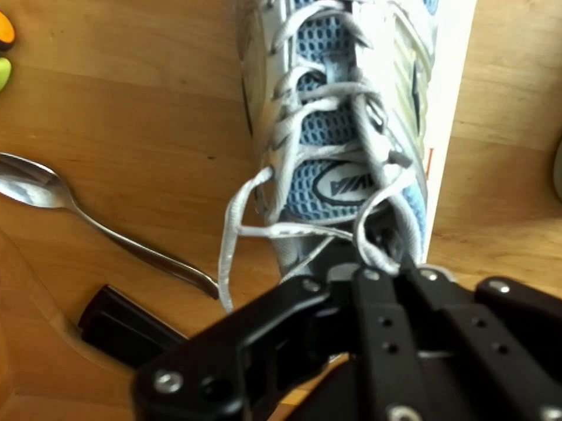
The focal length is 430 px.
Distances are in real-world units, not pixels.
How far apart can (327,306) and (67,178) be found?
0.29 meters

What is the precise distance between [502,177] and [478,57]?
0.300 ft

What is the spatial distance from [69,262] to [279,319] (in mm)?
330

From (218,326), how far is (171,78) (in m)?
0.24

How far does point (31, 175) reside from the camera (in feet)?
1.07

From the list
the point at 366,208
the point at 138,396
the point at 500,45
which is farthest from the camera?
the point at 500,45

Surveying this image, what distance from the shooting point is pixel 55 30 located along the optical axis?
294mm

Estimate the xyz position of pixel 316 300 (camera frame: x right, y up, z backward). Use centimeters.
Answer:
(1.0, -2.4, -11.4)

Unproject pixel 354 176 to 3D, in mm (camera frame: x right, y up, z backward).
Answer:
(29, 14, -169)

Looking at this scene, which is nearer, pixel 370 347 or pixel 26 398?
pixel 370 347

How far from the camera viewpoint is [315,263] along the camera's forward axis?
184mm

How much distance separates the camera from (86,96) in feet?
1.03

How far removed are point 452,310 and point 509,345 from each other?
0.049ft

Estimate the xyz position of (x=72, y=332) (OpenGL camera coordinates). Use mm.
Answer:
(-193, -113, -405)

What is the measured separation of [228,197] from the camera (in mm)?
340

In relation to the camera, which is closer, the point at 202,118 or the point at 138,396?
the point at 138,396

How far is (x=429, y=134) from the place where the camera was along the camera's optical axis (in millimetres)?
255

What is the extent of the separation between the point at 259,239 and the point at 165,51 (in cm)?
15.7

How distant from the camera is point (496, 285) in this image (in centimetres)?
11.8

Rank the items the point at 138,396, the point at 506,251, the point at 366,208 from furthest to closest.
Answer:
1. the point at 506,251
2. the point at 366,208
3. the point at 138,396

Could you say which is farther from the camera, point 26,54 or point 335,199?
point 26,54

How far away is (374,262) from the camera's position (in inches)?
5.43

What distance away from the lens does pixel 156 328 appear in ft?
1.25
